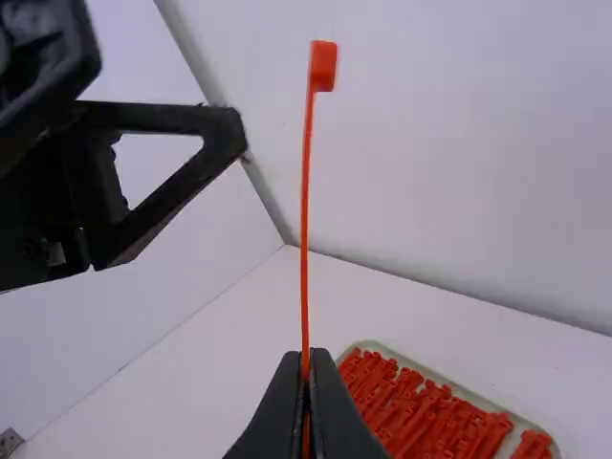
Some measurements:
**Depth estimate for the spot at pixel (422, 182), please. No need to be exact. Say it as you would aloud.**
four hundred ninety-nine millimetres

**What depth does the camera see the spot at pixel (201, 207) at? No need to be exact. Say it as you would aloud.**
seven hundred eighty-eight millimetres

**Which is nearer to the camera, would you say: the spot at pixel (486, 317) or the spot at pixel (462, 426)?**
the spot at pixel (462, 426)

